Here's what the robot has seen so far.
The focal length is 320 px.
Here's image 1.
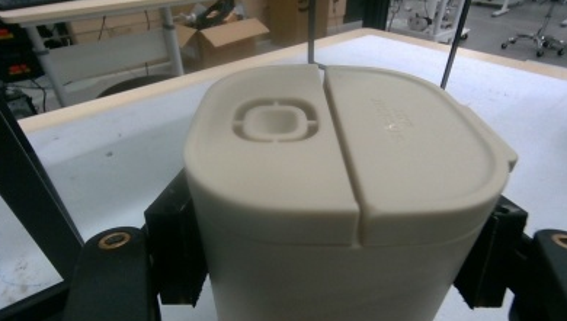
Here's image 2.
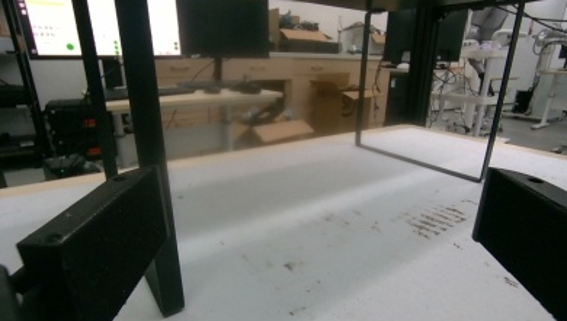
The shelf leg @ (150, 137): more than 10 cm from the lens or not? yep
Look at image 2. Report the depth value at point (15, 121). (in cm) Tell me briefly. Roughly 247.6 cm from the viewpoint.
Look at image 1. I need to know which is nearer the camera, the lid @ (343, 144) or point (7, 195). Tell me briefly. The lid @ (343, 144), by the look of it.
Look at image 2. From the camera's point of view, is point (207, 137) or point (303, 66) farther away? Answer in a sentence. It's point (303, 66).
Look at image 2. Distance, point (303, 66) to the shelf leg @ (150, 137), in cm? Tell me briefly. Just about 290.7 cm.
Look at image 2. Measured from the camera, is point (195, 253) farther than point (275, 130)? nope
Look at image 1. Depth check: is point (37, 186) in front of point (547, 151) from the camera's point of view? yep
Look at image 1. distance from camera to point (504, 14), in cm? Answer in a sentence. The depth is 393.4 cm.
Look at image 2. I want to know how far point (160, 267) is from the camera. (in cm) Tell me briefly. Approximately 16.3 cm.
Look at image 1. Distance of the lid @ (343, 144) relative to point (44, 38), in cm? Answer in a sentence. It comes to 173.2 cm.
